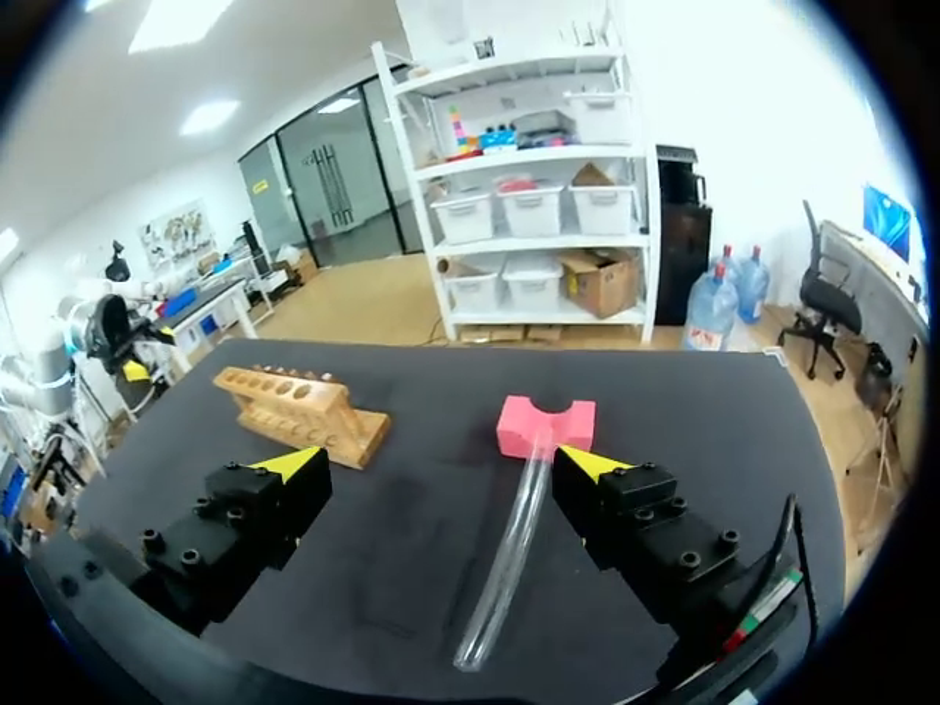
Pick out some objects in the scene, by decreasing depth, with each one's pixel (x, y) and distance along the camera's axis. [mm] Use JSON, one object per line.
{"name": "cardboard box", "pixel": [306, 266], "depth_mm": 3864}
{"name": "white plastic bin", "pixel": [475, 284], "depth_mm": 1631}
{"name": "white storage shelf", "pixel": [567, 312], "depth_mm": 1532}
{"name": "white plastic bin", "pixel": [533, 279], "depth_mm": 1477}
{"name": "white plastic bin", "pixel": [464, 216], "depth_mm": 1416}
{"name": "white desk", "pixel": [207, 301], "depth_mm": 1363}
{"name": "cardboard box", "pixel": [605, 284], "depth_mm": 1330}
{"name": "white plastic bin", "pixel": [528, 212], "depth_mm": 1289}
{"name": "white plastic bin", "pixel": [605, 209], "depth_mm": 1140}
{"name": "white plastic bin", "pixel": [601, 118], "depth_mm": 903}
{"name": "wooden test tube rack", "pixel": [372, 434], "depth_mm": 306}
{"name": "pink foam block", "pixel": [520, 423], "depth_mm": 250}

